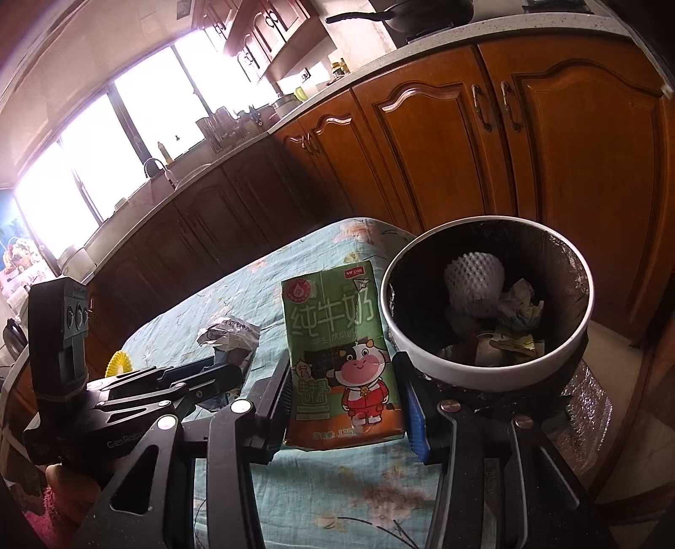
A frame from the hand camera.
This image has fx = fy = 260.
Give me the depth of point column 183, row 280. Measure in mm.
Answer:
Depth: 1344 mm.
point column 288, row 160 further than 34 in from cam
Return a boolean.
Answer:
true
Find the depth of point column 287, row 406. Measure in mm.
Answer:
It's roughly 91 mm from the lens.
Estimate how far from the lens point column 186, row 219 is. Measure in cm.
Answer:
122.5 cm from the camera.
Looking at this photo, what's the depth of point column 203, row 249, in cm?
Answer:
Roughly 133.9 cm.
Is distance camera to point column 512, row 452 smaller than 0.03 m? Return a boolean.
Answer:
false
